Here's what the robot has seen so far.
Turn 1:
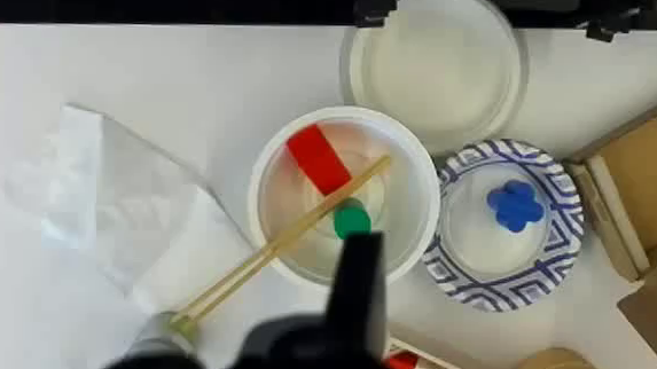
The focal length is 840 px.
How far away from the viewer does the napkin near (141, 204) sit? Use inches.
Approximately 29.4 inches.
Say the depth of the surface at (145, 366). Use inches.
Approximately 4.4 inches.
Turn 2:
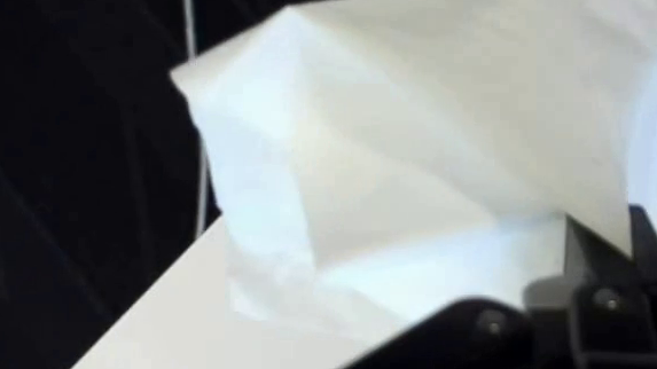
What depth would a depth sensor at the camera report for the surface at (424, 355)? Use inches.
Approximately 4.4 inches.
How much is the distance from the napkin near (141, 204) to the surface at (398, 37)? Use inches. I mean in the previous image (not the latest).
Approximately 10.4 inches.
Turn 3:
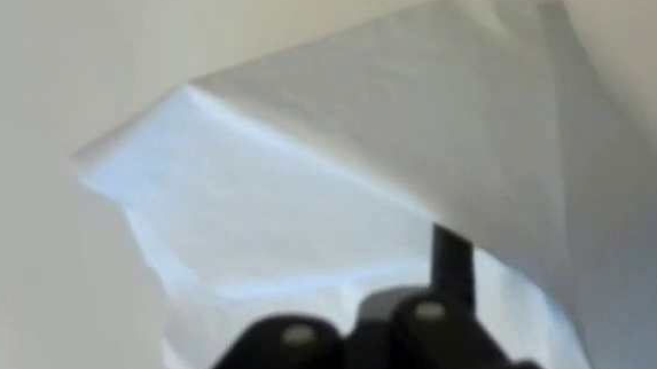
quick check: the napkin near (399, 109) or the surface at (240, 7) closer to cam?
The napkin near (399, 109).
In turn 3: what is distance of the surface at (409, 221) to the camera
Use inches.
Approximately 7.5 inches.
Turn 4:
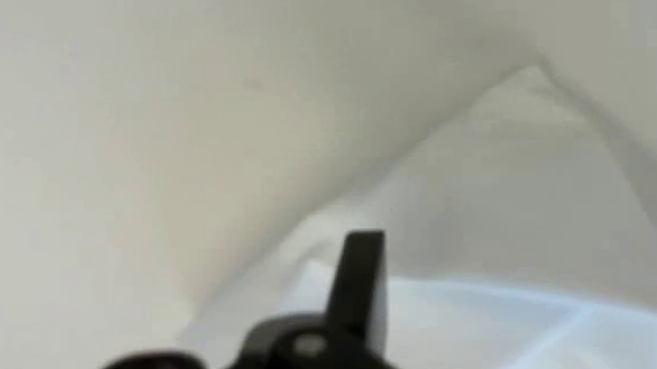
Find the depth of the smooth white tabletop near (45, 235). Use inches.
Approximately 8.7 inches.
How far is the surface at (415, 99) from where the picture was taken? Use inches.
Approximately 8.3 inches.
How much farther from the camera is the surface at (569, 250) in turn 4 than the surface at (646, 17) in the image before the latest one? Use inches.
1.4 inches.
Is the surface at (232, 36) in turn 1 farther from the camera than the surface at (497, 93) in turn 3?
Yes.
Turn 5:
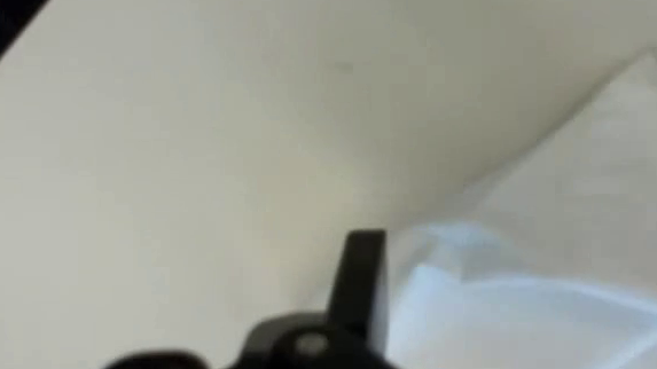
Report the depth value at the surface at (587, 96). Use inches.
Approximately 7.8 inches.
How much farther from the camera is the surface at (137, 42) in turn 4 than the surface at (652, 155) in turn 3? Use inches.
1.2 inches.
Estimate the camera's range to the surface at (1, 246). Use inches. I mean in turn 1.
Approximately 29.5 inches.
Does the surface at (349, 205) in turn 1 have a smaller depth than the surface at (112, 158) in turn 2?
Yes.
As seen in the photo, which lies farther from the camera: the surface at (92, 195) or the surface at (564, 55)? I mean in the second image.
The surface at (92, 195).
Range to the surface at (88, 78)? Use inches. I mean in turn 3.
Approximately 10.4 inches.
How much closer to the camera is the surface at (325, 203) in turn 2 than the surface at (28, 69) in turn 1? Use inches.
21.4 inches.
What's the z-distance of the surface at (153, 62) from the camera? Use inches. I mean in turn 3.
Approximately 9.9 inches.
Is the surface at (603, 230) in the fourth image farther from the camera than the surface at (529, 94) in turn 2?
Yes.
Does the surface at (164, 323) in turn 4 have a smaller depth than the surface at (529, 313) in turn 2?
No.
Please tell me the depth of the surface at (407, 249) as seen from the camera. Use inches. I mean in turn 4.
Approximately 8.5 inches.
